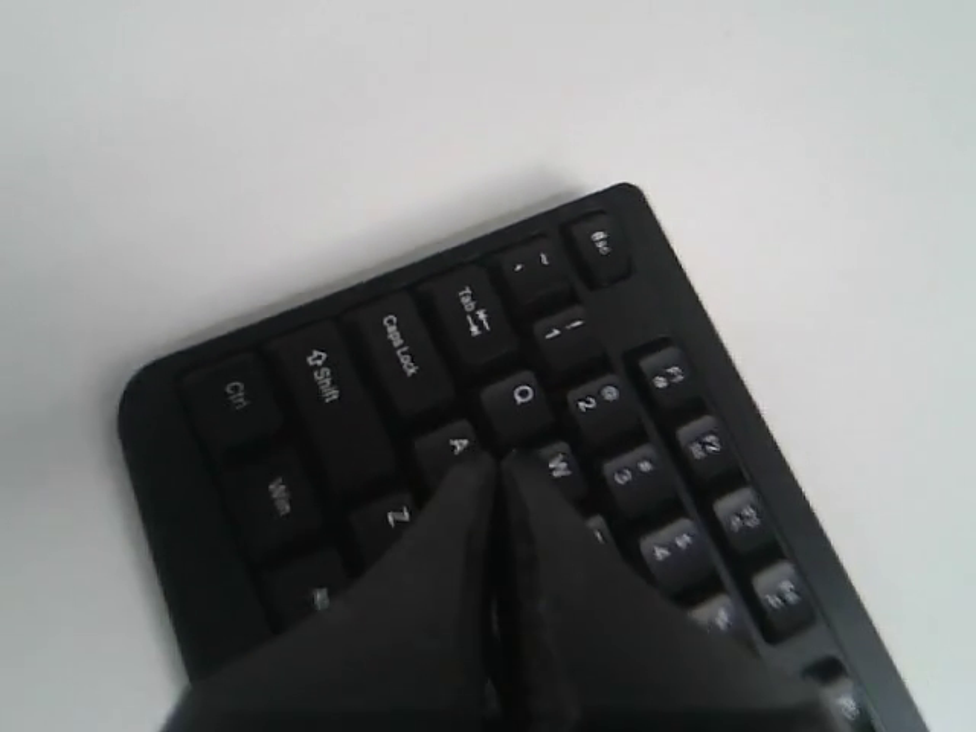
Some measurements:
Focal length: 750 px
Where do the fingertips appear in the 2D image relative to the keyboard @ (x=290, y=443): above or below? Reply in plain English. The fingertips appear below the keyboard @ (x=290, y=443) in the 2D image.
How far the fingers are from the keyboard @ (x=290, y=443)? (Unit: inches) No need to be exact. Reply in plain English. Straight-line range from the fingertips to the keyboard @ (x=290, y=443): 3 inches.
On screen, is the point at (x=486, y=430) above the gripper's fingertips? Yes.
